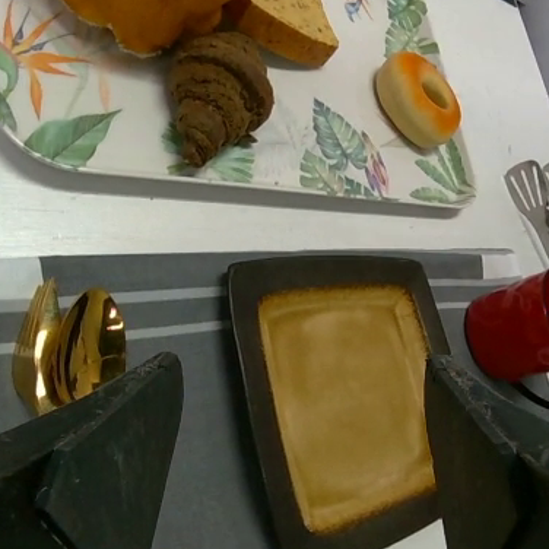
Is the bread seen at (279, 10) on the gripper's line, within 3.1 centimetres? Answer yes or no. No
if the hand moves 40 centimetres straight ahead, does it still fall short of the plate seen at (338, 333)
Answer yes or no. No
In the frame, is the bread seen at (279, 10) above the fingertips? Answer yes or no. Yes
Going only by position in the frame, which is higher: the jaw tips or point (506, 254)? Point (506, 254)
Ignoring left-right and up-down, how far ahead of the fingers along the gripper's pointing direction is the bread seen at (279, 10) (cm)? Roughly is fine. About 35 centimetres
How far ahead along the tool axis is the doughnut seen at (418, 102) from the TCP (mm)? About 388 millimetres
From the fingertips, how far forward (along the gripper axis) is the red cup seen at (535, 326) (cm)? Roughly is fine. About 20 centimetres
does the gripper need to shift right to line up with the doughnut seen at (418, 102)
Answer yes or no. Yes
